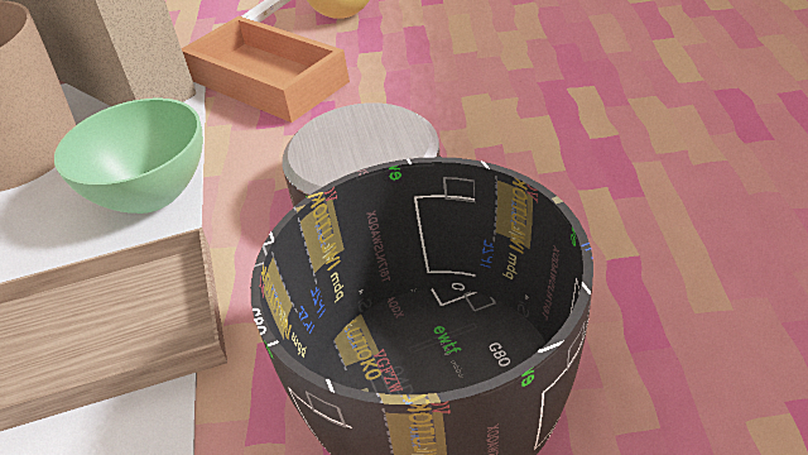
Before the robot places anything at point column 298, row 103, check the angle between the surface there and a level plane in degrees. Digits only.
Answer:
90
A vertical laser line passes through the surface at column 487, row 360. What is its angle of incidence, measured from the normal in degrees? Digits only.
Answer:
0
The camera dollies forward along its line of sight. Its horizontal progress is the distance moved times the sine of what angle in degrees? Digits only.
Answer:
48
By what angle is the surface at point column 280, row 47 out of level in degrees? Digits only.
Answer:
90
